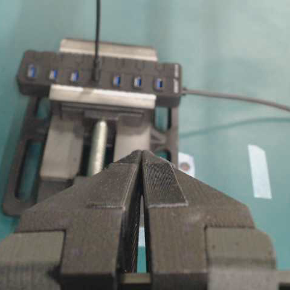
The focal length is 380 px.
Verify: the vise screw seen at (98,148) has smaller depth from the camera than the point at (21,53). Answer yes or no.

Yes

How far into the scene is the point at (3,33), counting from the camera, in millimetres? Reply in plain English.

The point at (3,33) appears at a camera distance of 460 millimetres.

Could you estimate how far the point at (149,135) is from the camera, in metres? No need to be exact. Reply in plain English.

Measured from the camera, the point at (149,135) is 0.38 metres away.

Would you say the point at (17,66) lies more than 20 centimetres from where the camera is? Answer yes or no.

Yes

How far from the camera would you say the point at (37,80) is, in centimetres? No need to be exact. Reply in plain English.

From the lens, the point at (37,80) is about 36 centimetres away.

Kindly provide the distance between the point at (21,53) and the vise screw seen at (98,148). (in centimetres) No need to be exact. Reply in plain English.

The direct distance between the point at (21,53) and the vise screw seen at (98,148) works out to 18 centimetres.

